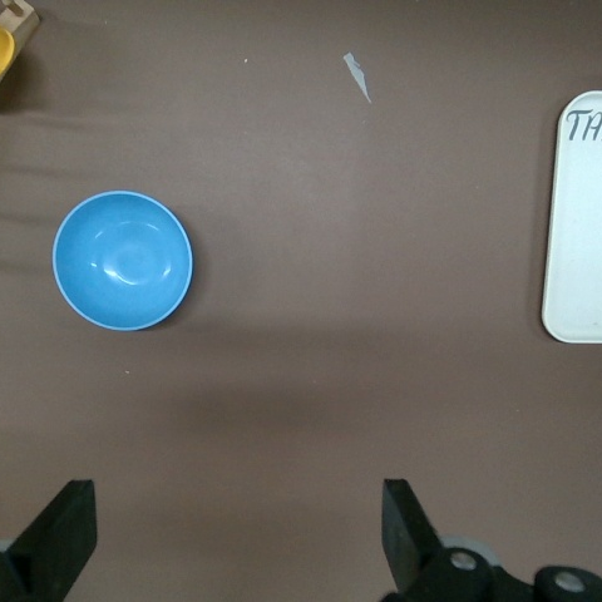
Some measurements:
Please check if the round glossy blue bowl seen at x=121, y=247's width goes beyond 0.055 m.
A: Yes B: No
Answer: A: Yes
